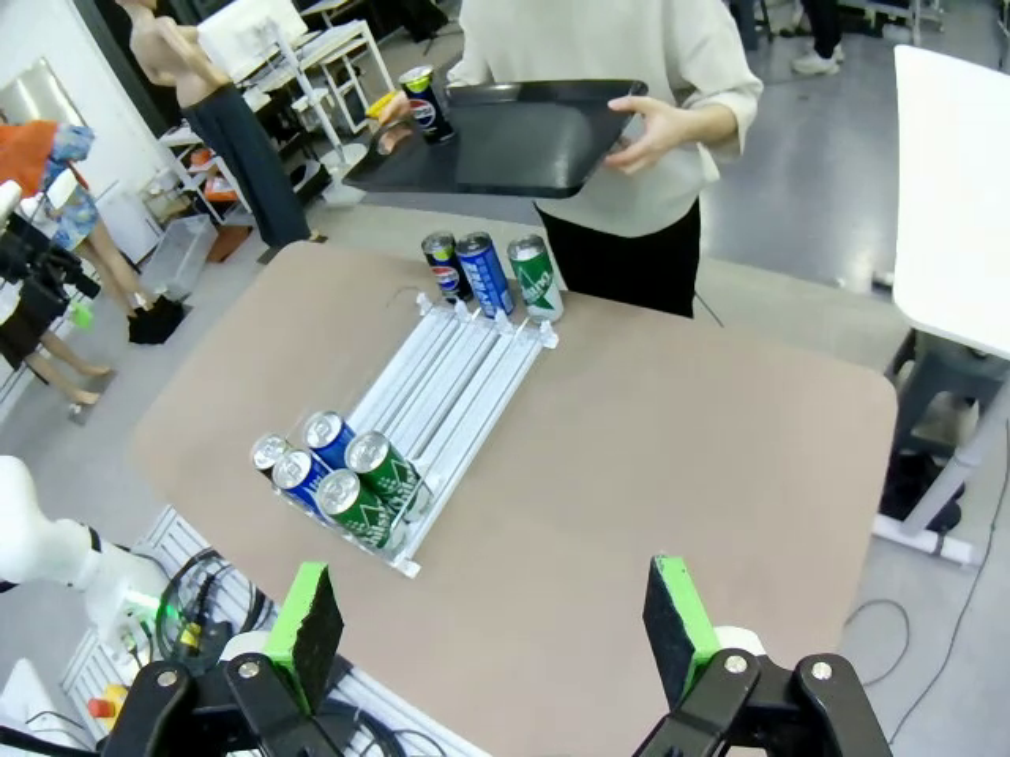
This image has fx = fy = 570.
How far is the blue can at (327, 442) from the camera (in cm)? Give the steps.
Real size ≈ 4.8 cm
Endpoints: (316, 454), (346, 424)
Size in pixels = √((346 - 316)² + (454 - 424)²) = 42 px
Distance = focal length × real size / size in pixels = 570 × 4.8 / 42 = 65.1 cm
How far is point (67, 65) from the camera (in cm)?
275.2
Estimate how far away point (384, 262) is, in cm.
101.6
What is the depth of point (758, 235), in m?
2.063
